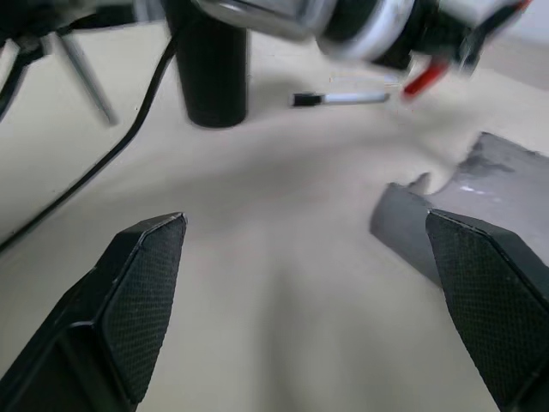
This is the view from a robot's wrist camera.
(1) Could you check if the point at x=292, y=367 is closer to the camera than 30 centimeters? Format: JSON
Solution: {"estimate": true}
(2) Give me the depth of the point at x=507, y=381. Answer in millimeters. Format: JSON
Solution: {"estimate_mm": 65}
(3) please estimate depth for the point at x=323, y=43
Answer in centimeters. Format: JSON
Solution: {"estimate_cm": 18.6}
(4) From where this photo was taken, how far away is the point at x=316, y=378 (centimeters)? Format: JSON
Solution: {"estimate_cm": 14.5}
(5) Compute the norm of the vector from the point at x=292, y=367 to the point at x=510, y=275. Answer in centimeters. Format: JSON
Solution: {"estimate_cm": 10.9}
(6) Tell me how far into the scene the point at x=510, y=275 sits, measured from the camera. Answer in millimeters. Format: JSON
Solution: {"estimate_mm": 65}
